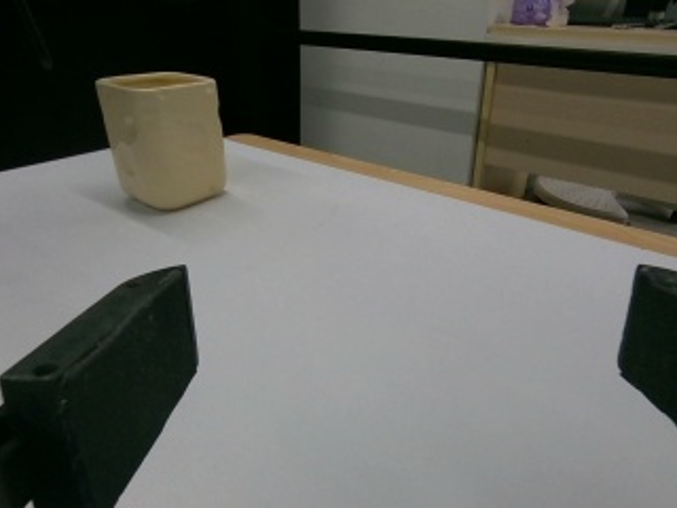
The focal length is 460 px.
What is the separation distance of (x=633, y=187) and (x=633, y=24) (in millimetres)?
487

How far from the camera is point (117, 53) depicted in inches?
38.71

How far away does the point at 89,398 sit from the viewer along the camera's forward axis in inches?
2.53

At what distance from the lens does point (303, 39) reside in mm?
1337

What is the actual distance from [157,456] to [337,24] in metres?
1.665

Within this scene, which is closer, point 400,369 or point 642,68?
point 400,369

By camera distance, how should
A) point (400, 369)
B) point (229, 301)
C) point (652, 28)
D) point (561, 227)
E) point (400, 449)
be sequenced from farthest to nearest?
point (652, 28) > point (561, 227) > point (229, 301) > point (400, 369) > point (400, 449)

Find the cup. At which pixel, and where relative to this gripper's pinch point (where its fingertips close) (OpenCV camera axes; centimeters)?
[161, 138], offset (-16.5, -10.6, 28.7)

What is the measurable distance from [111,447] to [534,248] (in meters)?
0.359

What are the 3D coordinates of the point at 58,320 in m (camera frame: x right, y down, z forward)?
(-0.170, 0.041, 0.289)

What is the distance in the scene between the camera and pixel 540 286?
1.041 feet

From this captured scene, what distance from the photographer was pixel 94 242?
0.382 meters

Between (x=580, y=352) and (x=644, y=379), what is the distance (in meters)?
0.201

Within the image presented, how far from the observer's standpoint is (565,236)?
15.19 inches

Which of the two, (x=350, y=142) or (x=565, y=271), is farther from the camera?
(x=350, y=142)

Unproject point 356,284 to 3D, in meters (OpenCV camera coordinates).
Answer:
(0.013, 0.022, 0.322)

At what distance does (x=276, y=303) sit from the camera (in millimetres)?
304

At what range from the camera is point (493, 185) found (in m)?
1.661
